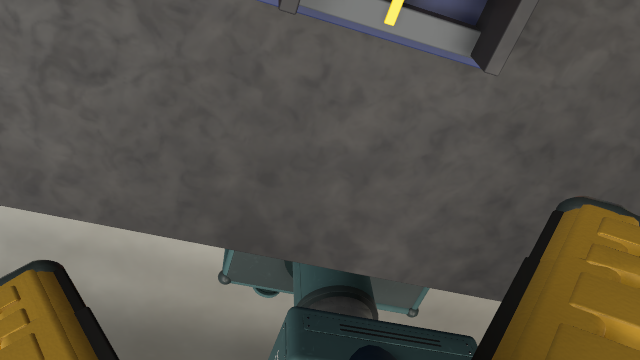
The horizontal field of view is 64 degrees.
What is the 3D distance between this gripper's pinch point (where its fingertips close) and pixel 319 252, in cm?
53.9

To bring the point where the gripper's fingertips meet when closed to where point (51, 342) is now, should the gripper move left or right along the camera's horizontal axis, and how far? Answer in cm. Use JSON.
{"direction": "left", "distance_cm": 4.9}

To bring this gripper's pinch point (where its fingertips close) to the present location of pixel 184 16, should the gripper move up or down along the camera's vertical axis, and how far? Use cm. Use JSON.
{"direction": "up", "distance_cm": 17.8}

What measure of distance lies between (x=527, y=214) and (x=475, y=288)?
0.136 m

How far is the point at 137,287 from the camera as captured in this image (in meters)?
1.838

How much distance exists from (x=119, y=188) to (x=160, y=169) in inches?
2.19

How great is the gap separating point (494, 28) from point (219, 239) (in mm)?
395

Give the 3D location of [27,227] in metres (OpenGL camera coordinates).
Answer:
(-0.943, -0.153, -1.658)

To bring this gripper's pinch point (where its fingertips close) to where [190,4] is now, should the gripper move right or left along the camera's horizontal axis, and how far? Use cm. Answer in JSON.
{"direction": "left", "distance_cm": 11.8}

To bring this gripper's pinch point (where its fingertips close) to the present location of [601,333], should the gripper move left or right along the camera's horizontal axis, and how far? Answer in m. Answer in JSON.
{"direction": "right", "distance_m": 0.049}

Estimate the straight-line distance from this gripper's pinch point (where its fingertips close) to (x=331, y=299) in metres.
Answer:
0.837

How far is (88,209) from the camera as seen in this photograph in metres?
0.601

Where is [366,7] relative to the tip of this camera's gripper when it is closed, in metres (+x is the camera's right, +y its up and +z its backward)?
(0.043, 0.174, -0.321)

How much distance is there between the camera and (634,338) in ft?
0.280

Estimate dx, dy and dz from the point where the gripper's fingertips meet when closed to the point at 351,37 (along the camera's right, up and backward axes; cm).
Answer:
(3.3, 16.4, -37.8)

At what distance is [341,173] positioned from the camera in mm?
596

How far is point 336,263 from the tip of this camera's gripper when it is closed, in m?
0.554

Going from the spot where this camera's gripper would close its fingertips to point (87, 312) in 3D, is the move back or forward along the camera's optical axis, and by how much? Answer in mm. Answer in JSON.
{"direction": "back", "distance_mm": 21}

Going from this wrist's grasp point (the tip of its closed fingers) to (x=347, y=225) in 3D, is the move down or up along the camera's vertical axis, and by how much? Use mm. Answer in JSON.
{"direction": "down", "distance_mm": 33}

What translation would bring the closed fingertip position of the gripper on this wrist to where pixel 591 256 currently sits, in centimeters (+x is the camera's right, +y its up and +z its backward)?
(5.4, 0.9, 3.0)
